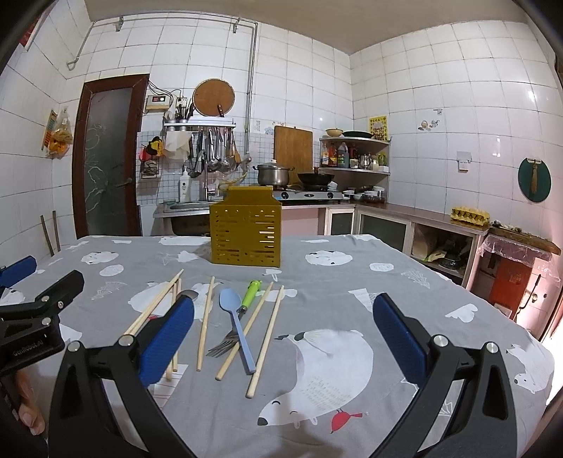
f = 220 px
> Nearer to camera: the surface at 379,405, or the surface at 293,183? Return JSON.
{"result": "surface at 379,405"}
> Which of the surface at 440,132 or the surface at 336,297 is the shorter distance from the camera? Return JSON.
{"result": "surface at 336,297"}
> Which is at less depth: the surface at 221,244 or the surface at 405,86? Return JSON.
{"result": "surface at 221,244"}
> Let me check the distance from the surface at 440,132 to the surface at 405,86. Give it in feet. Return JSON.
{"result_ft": 2.1}
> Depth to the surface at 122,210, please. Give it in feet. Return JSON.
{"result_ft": 4.6}
